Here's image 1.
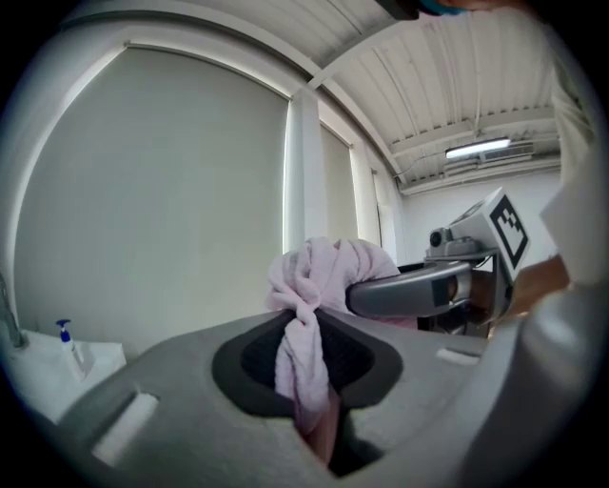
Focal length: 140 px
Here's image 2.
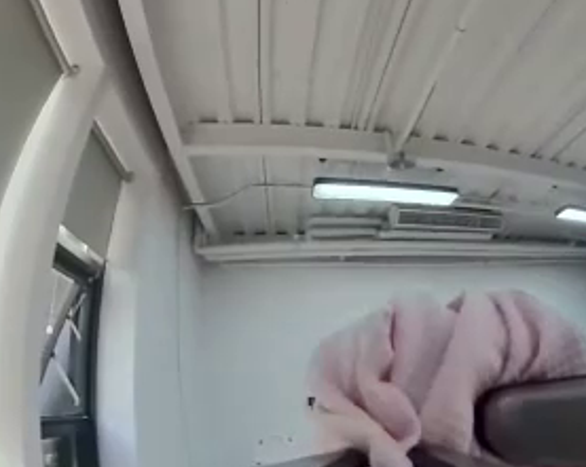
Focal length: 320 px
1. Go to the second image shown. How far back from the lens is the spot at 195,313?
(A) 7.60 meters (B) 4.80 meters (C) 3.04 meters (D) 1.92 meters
(C) 3.04 meters
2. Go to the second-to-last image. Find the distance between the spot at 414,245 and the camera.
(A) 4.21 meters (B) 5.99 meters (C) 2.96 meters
(C) 2.96 meters
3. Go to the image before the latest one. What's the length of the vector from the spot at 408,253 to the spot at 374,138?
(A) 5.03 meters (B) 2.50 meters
(B) 2.50 meters
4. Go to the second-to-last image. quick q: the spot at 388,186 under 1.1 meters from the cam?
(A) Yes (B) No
(B) No
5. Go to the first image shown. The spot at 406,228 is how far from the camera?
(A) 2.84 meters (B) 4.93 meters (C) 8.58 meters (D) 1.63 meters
(A) 2.84 meters
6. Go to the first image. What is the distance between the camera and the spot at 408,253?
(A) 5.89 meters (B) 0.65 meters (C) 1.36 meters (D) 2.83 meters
(D) 2.83 meters
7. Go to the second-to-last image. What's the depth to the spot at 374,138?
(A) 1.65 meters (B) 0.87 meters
(A) 1.65 meters
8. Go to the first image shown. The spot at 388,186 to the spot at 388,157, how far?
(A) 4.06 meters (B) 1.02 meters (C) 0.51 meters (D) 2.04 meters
(C) 0.51 meters
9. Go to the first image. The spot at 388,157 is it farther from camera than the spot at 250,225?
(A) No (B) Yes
(B) Yes
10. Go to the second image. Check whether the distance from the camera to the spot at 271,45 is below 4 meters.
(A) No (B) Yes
(B) Yes
